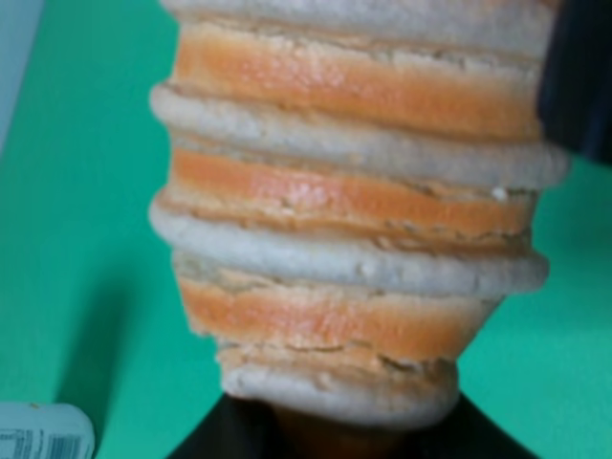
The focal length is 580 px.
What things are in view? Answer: Spiral bread-like item, green surface, pale labelled object, dark gripper parts
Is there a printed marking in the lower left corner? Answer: Yes, a pale object there has small dark print that looks like a barcode label.
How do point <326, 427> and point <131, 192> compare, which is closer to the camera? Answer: point <326, 427>
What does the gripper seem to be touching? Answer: Its dark parts appear to be at the narrow end of a bread-like item, though contact isn't clear.
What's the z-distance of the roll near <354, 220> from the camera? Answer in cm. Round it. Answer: 8
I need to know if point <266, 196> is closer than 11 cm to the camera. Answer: Yes
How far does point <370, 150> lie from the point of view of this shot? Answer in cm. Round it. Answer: 7
